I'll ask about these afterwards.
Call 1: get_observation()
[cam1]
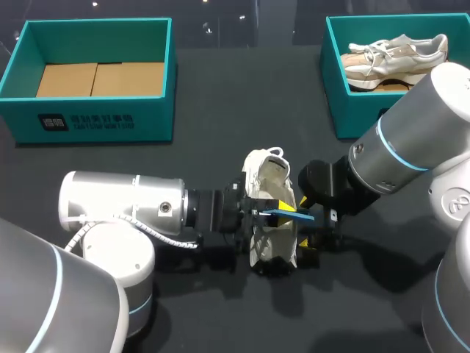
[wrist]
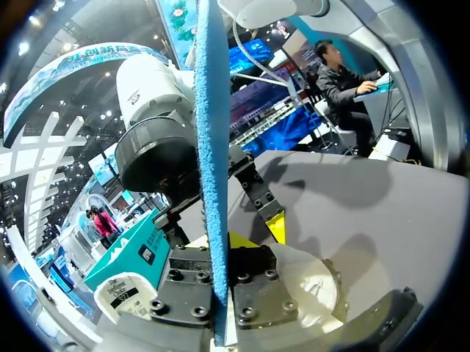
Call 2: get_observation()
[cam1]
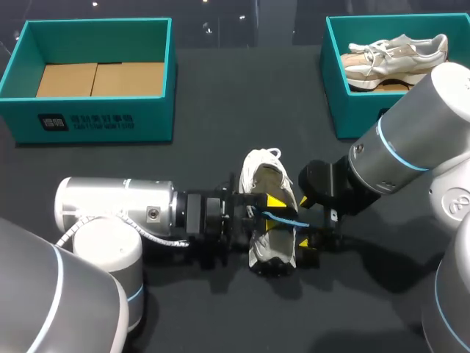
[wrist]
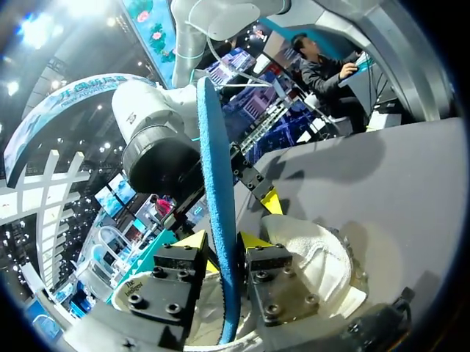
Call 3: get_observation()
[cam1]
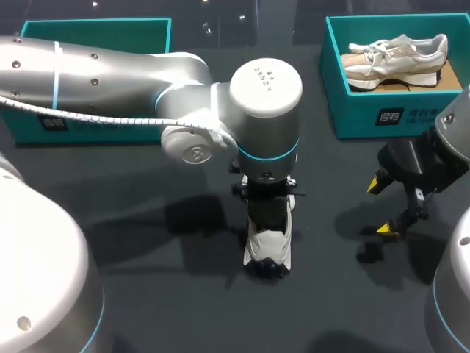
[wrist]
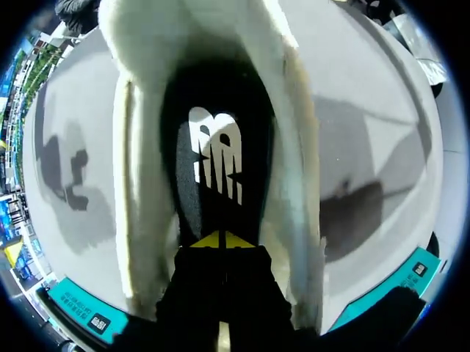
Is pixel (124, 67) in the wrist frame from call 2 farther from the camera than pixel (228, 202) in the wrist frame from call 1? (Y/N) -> Y.
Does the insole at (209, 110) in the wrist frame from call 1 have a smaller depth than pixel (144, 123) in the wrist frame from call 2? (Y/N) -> Y.
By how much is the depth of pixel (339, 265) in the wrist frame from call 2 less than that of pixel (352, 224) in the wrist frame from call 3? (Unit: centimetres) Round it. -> 6 cm.
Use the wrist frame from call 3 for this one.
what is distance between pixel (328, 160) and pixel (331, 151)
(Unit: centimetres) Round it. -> 1 cm.
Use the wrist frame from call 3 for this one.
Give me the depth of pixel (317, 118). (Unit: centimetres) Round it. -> 13 cm.
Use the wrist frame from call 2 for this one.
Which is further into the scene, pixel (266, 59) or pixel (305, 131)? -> Pixel (266, 59).
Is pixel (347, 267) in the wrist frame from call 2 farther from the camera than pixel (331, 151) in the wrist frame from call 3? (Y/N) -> N.
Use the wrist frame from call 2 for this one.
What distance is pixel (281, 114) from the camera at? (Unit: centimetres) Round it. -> 234 cm.
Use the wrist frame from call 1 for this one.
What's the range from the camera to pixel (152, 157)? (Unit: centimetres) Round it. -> 10 cm.
